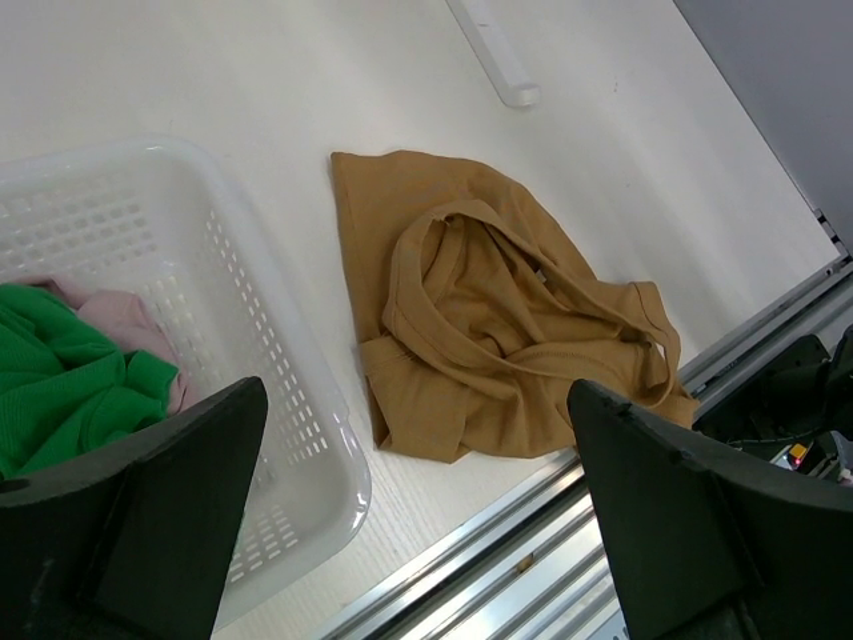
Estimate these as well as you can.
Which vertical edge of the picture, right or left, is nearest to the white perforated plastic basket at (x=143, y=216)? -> Left
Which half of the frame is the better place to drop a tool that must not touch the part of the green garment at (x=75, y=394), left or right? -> Right
